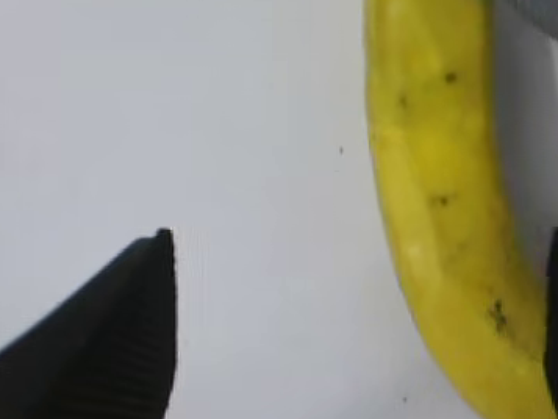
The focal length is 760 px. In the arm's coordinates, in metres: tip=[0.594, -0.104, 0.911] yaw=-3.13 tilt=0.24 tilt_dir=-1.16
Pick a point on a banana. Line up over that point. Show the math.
Banana: pixel (474, 293)
Spot straight below the gripper: (375, 182)
Error right in the image ≈ 0.023 m
Error up in the image ≈ -0.025 m
Image right, in the arm's axes = (cos(yaw), sin(yaw)) = (cos(-3.13), sin(-3.13)) = (-1.000, -0.012)
Image up, in the arm's axes = (-sin(yaw), cos(yaw)) = (0.012, -1.000)
Move = error right * image right + error up * image up = 0.023 * (-1.000, -0.012) + (-0.025) * (0.012, -1.000) = (-0.023, 0.025) m
Goal = tip + move = (0.594, -0.104) + (-0.023, 0.025) = (0.571, -0.079) m
Length of the move = sqrt((-0.023)^2 + 0.025^2) = 0.034 m
Lined up before moving (within 0.02 m)? 0.034 >= 0.02, so no
